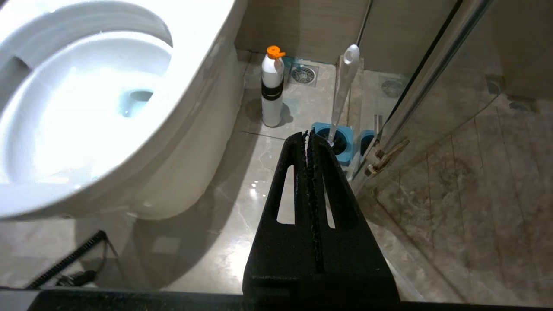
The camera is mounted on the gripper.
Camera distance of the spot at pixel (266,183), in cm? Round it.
Approximately 79 centimeters

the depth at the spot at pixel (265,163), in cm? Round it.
Approximately 82 centimeters

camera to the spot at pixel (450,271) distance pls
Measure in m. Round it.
Approximately 0.67 meters

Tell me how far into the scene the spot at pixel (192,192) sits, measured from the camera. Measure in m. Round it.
Approximately 0.72 meters

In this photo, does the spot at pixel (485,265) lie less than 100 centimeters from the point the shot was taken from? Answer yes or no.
Yes

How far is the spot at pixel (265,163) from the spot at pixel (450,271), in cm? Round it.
Approximately 55 centimeters

